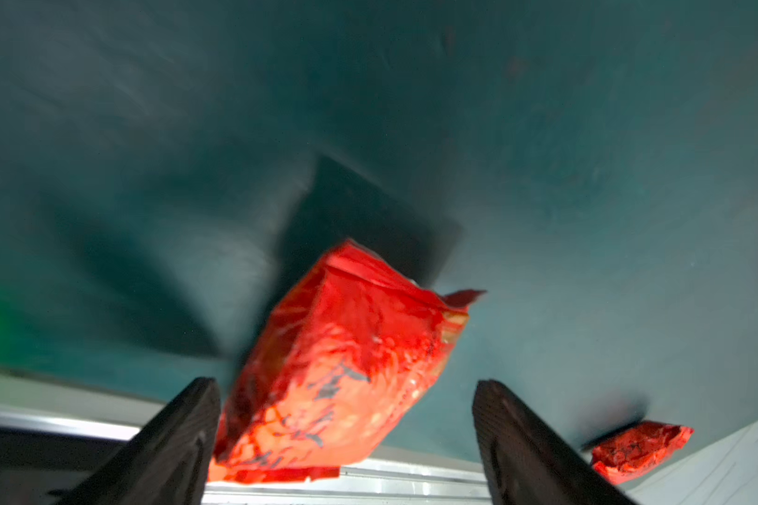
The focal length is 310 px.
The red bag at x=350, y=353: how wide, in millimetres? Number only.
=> 48
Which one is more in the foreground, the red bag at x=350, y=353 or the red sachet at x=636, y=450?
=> red bag
